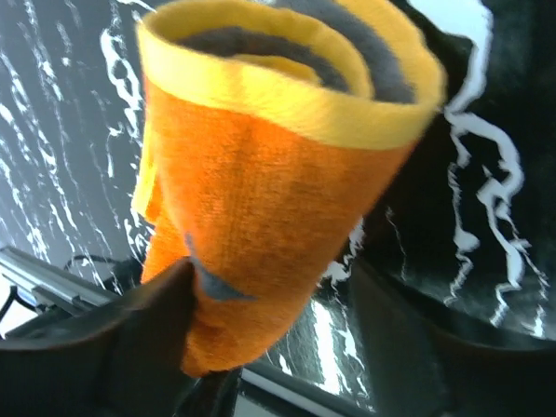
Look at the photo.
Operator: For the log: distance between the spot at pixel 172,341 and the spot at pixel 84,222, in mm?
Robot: about 254 mm
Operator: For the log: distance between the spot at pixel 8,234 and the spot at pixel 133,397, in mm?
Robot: about 557 mm
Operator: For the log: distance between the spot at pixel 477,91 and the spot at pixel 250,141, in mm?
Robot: about 67 mm
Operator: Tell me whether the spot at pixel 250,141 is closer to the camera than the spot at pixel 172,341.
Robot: yes
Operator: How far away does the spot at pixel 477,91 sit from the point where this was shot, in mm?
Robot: about 104 mm
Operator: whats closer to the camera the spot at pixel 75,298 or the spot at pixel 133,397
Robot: the spot at pixel 133,397
